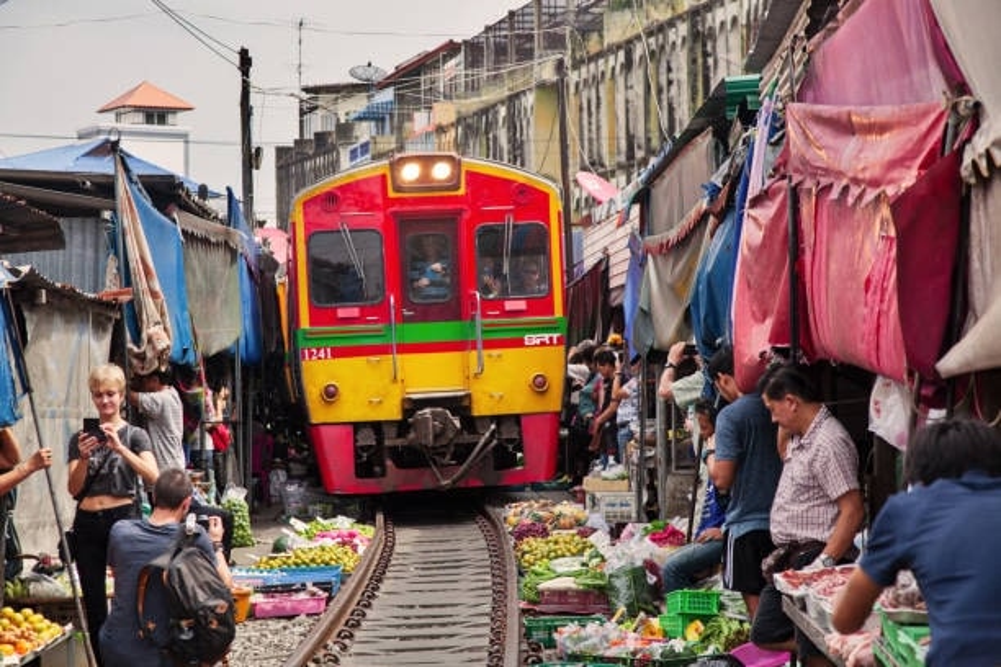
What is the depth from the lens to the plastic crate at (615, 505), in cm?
1491.4
